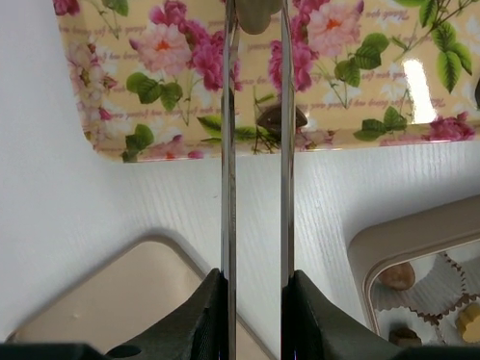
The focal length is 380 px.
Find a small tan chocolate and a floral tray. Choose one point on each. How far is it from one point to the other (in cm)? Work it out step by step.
Small tan chocolate: pixel (398, 276), depth ≈ 27.1 cm
Floral tray: pixel (390, 69), depth ≈ 23.9 cm
Gap in the image plane ≈ 13.6 cm
Depth gap = 27.1 - 23.9 = 3.2 cm
Total distance = sqrt(gap in the image plane^2 + depth gap^2) = sqrt(13.6^2 + 3.2^2) = 14.0 cm
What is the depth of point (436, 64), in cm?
23.7
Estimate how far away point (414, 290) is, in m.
0.286
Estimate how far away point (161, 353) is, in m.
0.070
